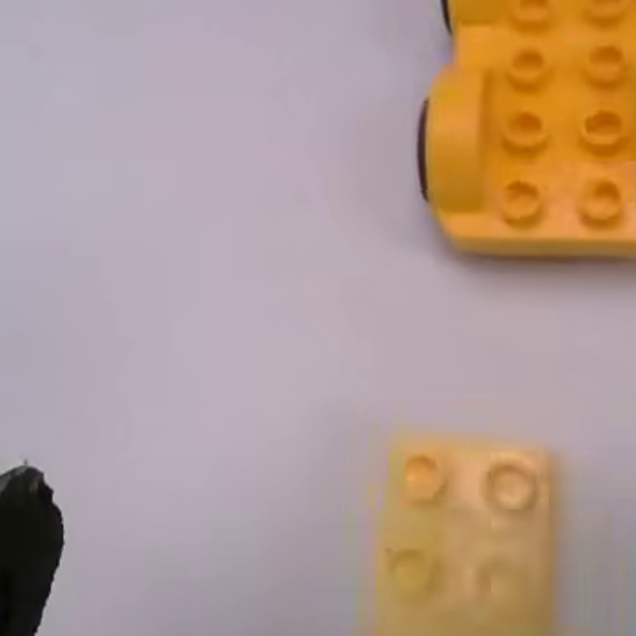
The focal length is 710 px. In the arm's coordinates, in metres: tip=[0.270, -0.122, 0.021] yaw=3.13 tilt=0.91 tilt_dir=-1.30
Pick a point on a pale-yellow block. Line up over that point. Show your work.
Pale-yellow block: at (464, 584)
Where the gripper would land: (462, 522)
Offset right in the image ≈ 0.000 m
Offset up in the image ≈ -0.010 m
Image right, in the arm's axes = (cos(yaw), sin(yaw)) = (cos(3.13), sin(3.13)) = (-1.000, 0.012)
Image up, in the arm's axes = (-sin(yaw), cos(yaw)) = (-0.012, -1.000)
Move = offset right * image right + offset up * image up = 0.000 * (-1.000, 0.012) + (-0.010) * (-0.012, -1.000) = (0.000, 0.010) m
New position = tip + move = (0.270, -0.122) + (0.000, 0.010) = (0.270, -0.112) m
Distance to move = sqrt(0.000^2 + 0.010^2) = 0.010 m
Lined up already (within 0.02 m)? 0.010 < 0.02, so yes
